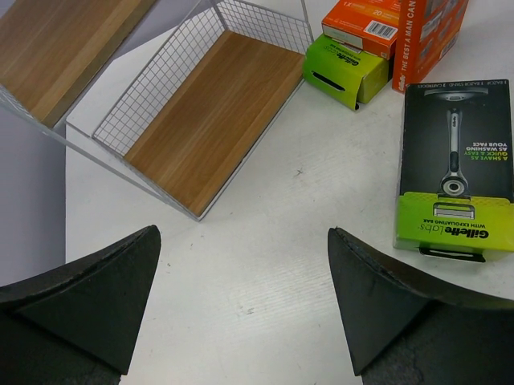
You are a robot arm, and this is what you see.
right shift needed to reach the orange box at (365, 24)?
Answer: Yep
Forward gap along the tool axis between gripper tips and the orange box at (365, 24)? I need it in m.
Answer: 0.317
